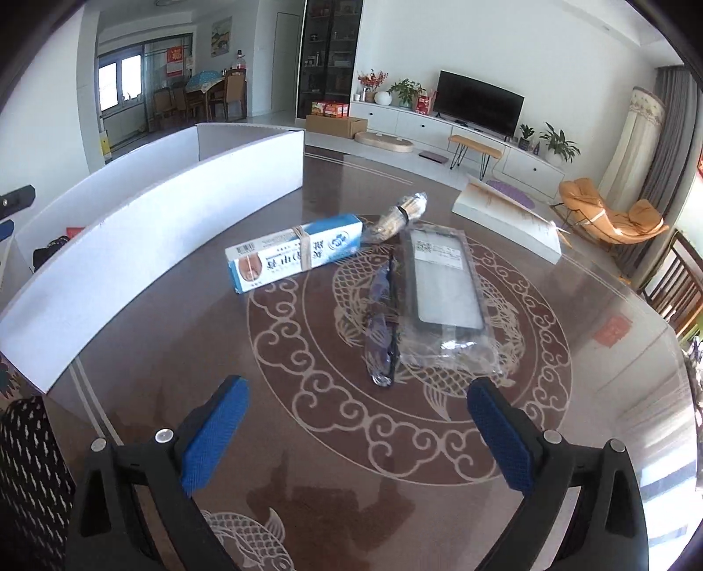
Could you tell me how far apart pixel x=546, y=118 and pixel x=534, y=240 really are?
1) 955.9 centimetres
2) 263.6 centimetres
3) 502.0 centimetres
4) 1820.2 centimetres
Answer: 2) 263.6 centimetres
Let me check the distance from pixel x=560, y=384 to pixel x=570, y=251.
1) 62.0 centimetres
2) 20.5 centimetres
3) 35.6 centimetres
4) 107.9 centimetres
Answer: 3) 35.6 centimetres
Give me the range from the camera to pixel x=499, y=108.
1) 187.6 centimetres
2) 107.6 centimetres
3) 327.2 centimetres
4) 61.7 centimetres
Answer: 1) 187.6 centimetres
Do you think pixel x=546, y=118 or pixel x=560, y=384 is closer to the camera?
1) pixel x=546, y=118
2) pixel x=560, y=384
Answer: 2) pixel x=560, y=384
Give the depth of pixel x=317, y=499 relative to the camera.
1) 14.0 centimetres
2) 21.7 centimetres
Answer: 1) 14.0 centimetres
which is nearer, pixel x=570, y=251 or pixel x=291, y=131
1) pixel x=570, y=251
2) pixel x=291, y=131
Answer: 2) pixel x=291, y=131
